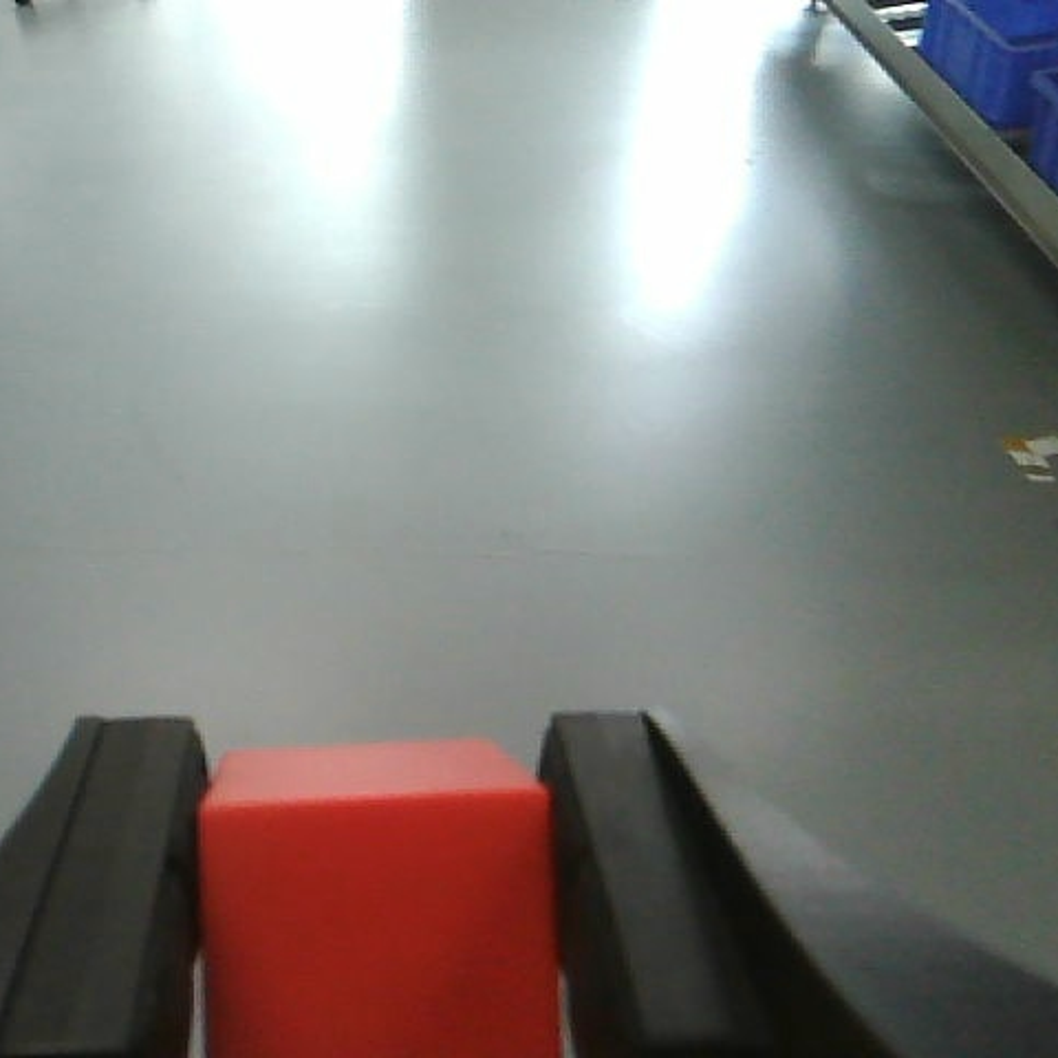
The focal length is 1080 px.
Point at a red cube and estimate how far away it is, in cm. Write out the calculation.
Location: (380, 880)
Opposite edges: (201, 910), (551, 897)
Span in the image = √((551 - 201)² + (910 - 897)²) = 350 px
True span ≈ 3.3 cm
Distance from the camera = focal length · true span / span in the image = 1080 · 3.3 / 350 = 10.2 cm
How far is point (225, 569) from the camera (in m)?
1.493
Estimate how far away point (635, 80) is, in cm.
273.0
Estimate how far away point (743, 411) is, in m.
1.758
